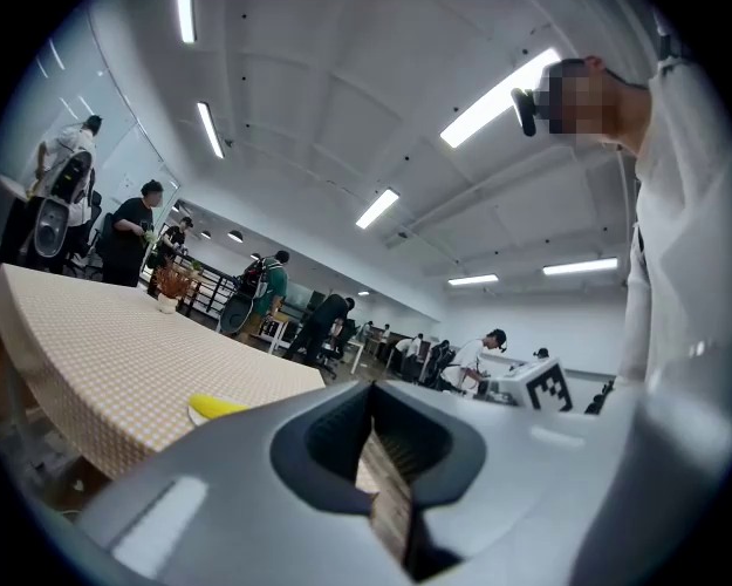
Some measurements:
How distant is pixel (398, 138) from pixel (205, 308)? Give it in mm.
4630mm
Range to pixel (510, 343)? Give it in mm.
3441mm
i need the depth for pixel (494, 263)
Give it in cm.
334.6cm
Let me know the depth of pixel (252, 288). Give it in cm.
198.8cm
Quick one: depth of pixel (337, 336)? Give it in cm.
309.4cm
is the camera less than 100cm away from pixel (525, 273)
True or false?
false
